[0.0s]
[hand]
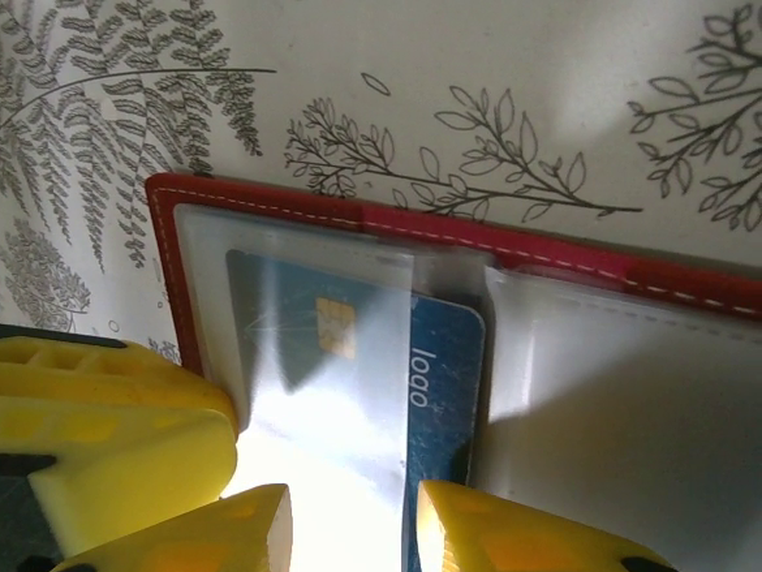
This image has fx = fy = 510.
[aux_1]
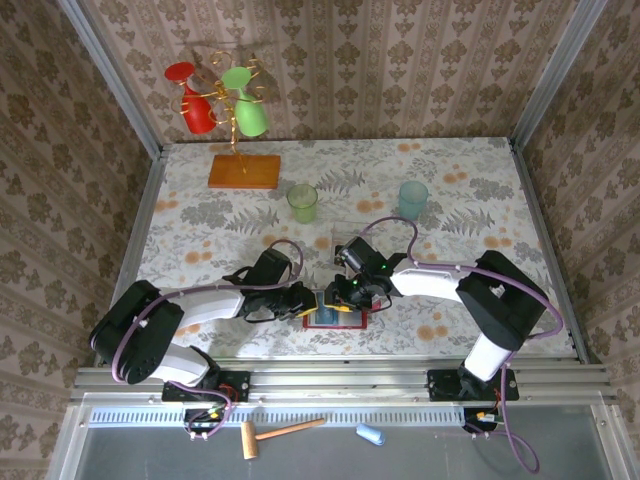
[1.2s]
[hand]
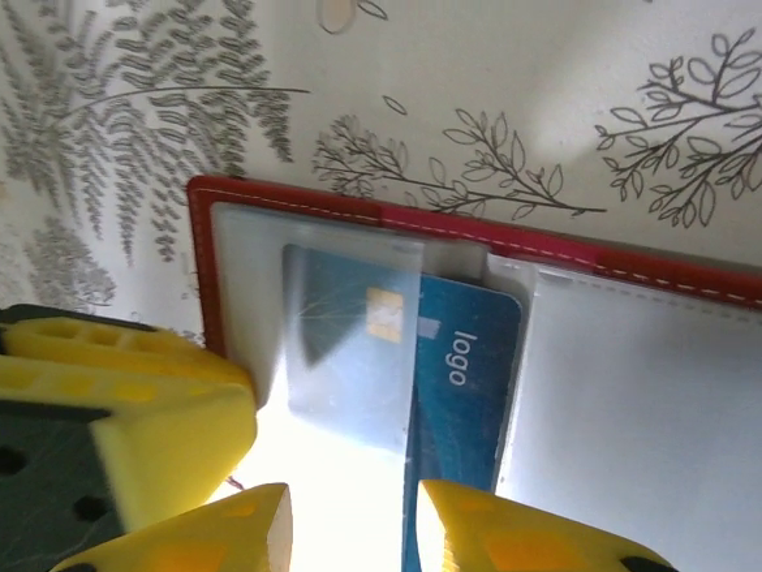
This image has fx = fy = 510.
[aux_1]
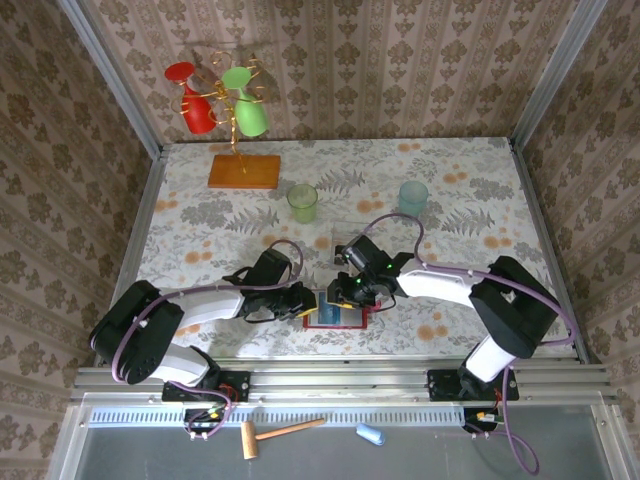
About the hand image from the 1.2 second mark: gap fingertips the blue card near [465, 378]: 3.3 cm
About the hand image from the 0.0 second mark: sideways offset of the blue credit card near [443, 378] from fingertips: 1.5 cm right
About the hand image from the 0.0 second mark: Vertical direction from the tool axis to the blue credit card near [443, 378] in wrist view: Up
